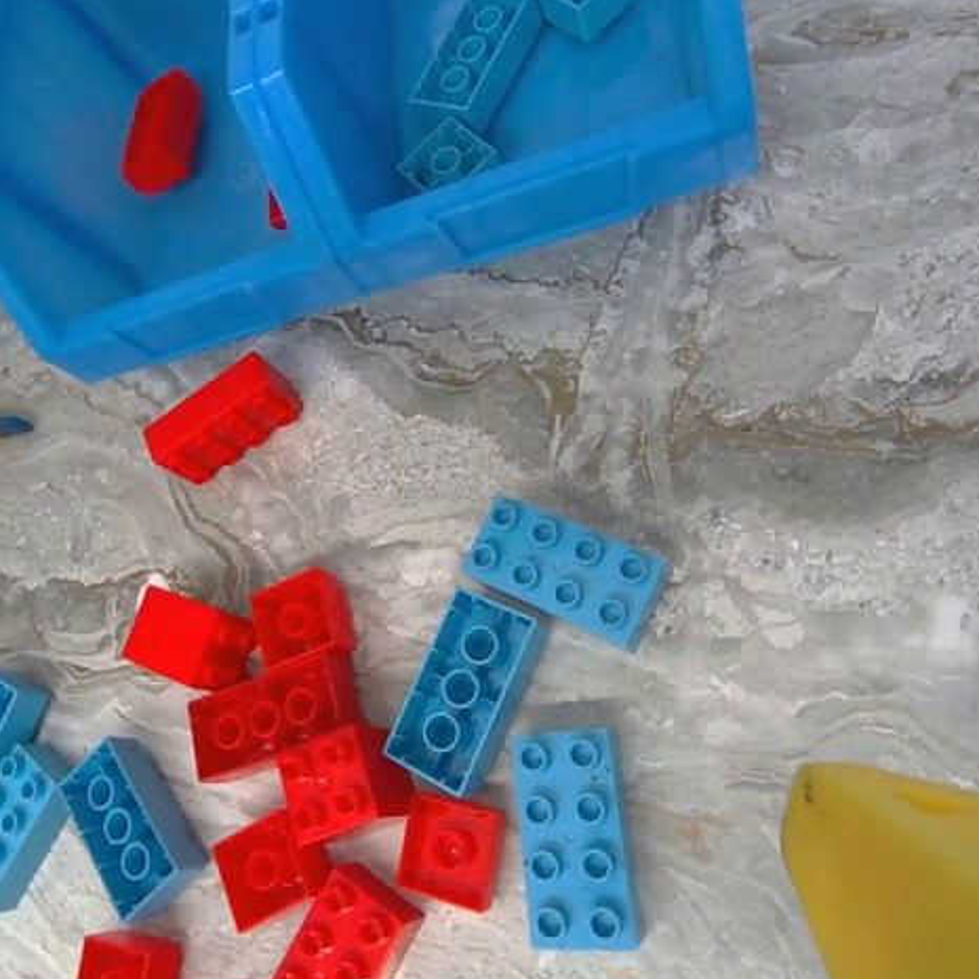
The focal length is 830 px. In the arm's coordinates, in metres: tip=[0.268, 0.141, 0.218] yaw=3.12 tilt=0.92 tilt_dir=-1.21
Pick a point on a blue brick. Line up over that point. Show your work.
Blue brick: pixel (569, 784)
Where the gripper would land: (658, 822)
Gap right in the picture ≈ -0.022 m
Gap up in the picture ≈ 0.013 m
Picture right, in the arm's axes = (cos(yaw), sin(yaw)) = (cos(3.12), sin(3.12)) = (-1.000, 0.022)
Picture up, in the arm's axes = (-sin(yaw), cos(yaw)) = (-0.022, -1.000)
Move = gap right × picture right + gap up × picture up = -0.022 × (-1.000, 0.022) + 0.013 × (-0.022, -1.000) = (0.022, -0.013) m
Target = tip + move = (0.268, 0.141) + (0.022, -0.013) = (0.290, 0.128) m
Distance to move = √(0.022² + (-0.013)²) = 0.026 m
Lined up before the move (within 0.02 m)? 0.026 ≥ 0.02, so no
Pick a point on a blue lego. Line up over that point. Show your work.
Blue lego: pixel (447, 735)
Where the gripper would land: (658, 822)
Gap right in the picture ≈ -0.065 m
Gap up in the picture ≈ 0.031 m
Picture right, in the arm's axes = (cos(yaw), sin(yaw)) = (cos(3.12), sin(3.12)) = (-1.000, 0.022)
Picture up, in the arm's axes = (-sin(yaw), cos(yaw)) = (-0.022, -1.000)
Move = gap right × picture right + gap up × picture up = -0.065 × (-1.000, 0.022) + 0.031 × (-0.022, -1.000) = (0.064, -0.032) m
Target = tip + move = (0.268, 0.141) + (0.064, -0.032) = (0.332, 0.109) m
Distance to move = √(0.064² + (-0.032)²) = 0.072 m
Lined up before the move (within 0.02 m)? 0.072 ≥ 0.02, so no
